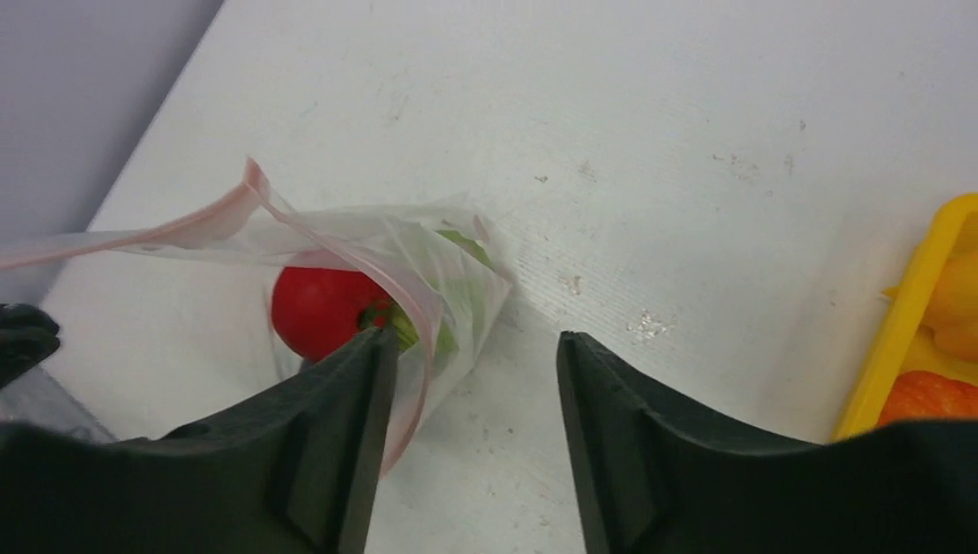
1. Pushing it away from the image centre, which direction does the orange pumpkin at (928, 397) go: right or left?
right
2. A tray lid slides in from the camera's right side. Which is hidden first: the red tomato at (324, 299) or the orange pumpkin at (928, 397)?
the orange pumpkin
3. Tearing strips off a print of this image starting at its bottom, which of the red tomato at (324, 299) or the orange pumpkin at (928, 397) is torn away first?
the orange pumpkin
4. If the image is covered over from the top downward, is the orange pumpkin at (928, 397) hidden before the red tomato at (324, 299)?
no
